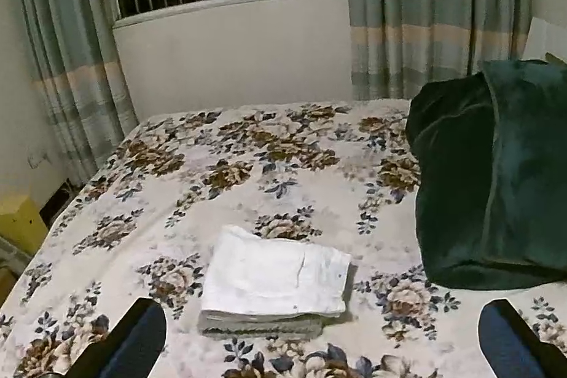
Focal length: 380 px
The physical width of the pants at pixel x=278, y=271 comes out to 21cm.
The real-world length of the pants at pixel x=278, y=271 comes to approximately 30cm.
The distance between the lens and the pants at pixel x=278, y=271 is 75cm.
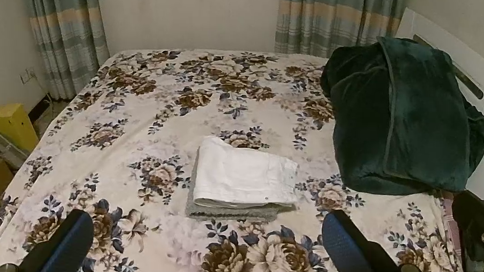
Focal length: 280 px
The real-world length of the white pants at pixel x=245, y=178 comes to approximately 29cm.
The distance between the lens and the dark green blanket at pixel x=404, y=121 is 74cm.
